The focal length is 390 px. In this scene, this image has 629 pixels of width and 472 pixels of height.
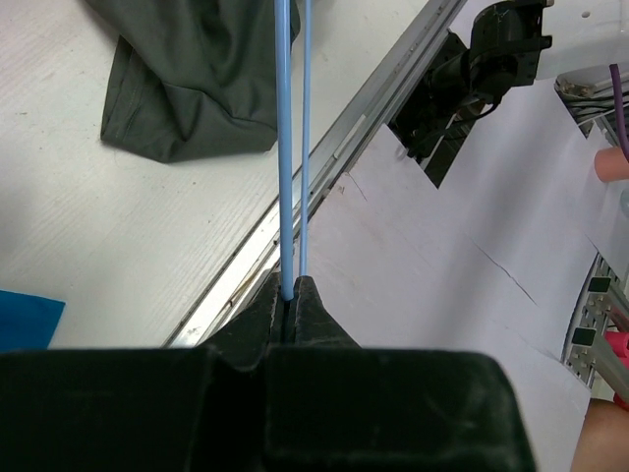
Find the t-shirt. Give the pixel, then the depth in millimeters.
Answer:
[197,69], 330 millimeters

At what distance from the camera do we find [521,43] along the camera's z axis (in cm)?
38.6

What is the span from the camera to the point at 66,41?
320 millimetres

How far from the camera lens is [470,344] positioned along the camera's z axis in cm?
53.2

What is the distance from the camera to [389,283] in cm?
46.6

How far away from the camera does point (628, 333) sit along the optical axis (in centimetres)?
69.5

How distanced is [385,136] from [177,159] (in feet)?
0.845

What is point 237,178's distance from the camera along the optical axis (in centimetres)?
38.3

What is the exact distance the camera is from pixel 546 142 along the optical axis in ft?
2.160

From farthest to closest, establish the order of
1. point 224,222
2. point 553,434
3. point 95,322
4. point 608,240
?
point 608,240 → point 553,434 → point 224,222 → point 95,322

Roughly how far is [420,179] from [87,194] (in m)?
0.383

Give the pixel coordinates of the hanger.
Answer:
(286, 147)

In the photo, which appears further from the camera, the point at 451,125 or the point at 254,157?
the point at 451,125

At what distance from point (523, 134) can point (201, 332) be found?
588 mm

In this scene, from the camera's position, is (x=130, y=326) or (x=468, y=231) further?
(x=468, y=231)

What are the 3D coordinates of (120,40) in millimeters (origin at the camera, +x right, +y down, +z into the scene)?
(-165, -176, 337)

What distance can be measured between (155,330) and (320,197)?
21.6 centimetres

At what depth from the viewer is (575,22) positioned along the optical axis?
0.374 metres

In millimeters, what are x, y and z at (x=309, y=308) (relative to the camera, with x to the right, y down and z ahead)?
(1, 19, 107)
